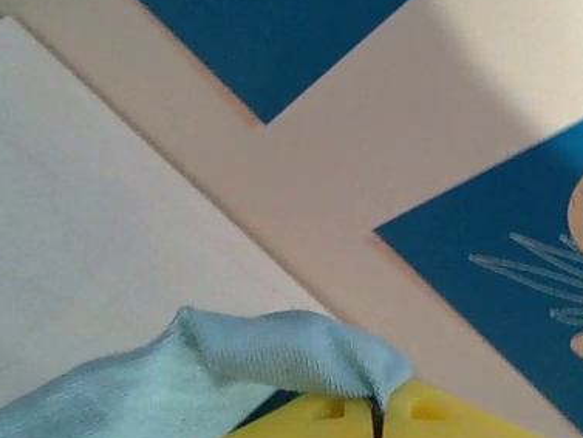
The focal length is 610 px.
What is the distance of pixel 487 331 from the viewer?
0.530m

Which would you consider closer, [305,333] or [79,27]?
[305,333]

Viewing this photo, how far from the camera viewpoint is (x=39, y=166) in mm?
519

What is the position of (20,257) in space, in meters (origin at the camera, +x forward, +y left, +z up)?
(0.489, 0.202, -0.028)

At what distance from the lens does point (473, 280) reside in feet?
1.616

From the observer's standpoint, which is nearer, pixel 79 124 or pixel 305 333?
pixel 305 333

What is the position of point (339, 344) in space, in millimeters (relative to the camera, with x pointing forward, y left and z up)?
(66, -5, -13)

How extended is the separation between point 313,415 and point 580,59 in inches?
12.27

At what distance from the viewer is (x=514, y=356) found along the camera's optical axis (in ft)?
1.759

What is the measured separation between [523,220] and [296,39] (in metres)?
0.206

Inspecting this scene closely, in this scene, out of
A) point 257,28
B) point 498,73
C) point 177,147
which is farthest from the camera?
point 177,147

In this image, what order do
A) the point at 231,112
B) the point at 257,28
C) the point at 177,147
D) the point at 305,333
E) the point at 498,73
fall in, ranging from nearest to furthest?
the point at 305,333
the point at 498,73
the point at 257,28
the point at 231,112
the point at 177,147

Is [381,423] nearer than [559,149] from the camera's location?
Yes

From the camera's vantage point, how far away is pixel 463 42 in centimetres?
35.3

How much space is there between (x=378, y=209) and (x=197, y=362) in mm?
407

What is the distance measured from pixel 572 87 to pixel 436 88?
3.39 inches

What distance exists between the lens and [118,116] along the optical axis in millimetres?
570

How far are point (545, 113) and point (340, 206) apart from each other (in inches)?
7.87

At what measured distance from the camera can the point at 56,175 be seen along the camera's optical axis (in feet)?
1.718

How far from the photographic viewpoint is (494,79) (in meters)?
0.359

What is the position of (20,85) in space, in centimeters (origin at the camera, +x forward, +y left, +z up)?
(53.2, 22.4, 11.2)

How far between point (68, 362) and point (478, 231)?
0.323 m

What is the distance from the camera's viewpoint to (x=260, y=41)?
432mm
